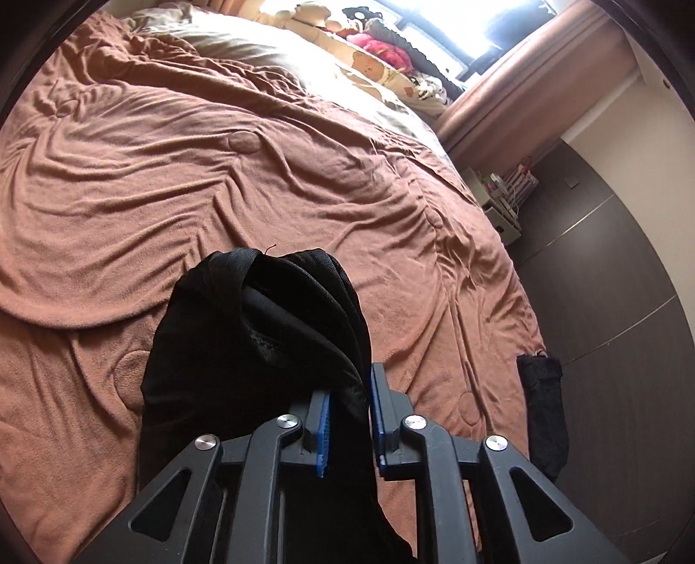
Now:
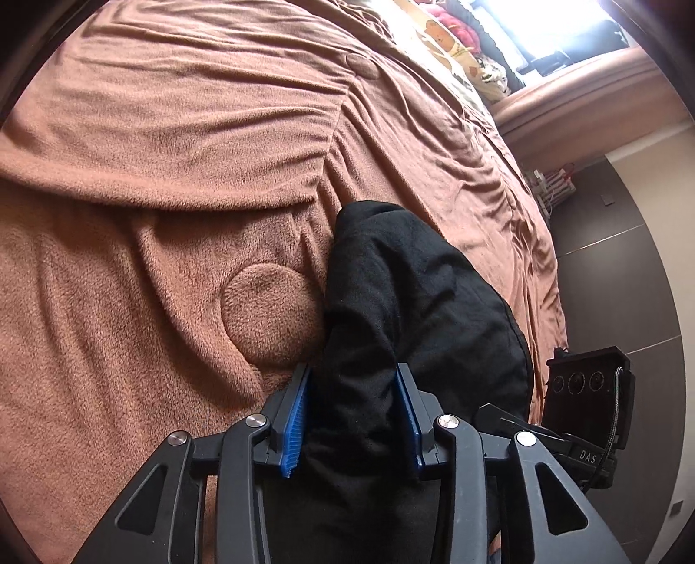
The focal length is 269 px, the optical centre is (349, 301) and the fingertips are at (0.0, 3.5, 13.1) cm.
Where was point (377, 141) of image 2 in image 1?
[237, 223]
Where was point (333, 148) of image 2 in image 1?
[192, 247]
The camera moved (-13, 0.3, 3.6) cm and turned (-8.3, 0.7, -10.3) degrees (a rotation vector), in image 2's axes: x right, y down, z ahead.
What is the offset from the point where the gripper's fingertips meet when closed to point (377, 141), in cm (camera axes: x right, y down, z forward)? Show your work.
In image 1: (237, 223)
Lens distortion: too large to triangulate
Depth by eye ≈ 20.7 cm
Right of the camera ≈ 2.5 cm
Down from the camera ≈ -14.3 cm
From the fingertips = (right, down, depth) - fingertips = (2.5, -14.3, 20.7) - (0.0, 3.5, 13.1) = (2.5, -17.8, 7.6) cm
Between the fingers? no
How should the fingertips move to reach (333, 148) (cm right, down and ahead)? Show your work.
In image 1: (192, 247)
Lens distortion: too large to triangulate
Depth by eye ≈ 17.6 cm
Right of the camera ≈ -1.2 cm
Down from the camera ≈ -11.4 cm
From the fingertips = (right, down, depth) - fingertips = (-1.2, -11.4, 17.6) - (0.0, 3.5, 13.1) = (-1.2, -14.9, 4.5) cm
Between the fingers? no
